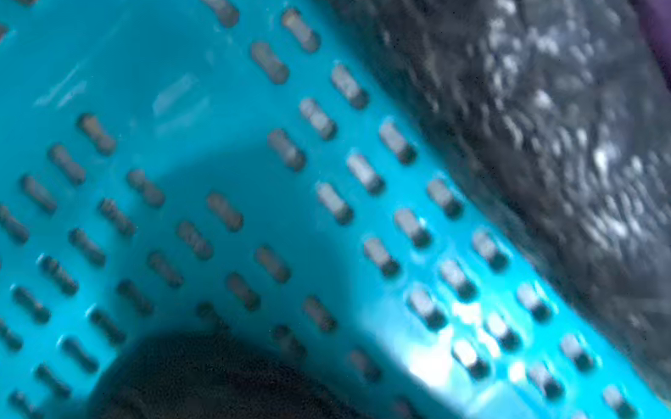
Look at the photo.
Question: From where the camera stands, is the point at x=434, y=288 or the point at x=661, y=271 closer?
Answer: point at x=661, y=271

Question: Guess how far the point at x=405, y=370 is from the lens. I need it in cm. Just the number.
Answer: 13.5

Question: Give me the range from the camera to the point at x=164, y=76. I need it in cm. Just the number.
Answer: 11.3

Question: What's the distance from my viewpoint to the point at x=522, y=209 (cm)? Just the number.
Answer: 10.2

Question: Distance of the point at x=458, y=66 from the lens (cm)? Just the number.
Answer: 8.9

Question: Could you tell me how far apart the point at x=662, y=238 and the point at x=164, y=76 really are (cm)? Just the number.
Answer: 9.2

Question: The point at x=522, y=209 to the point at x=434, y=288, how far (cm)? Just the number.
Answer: 3.6

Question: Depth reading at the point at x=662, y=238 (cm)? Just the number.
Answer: 10.0

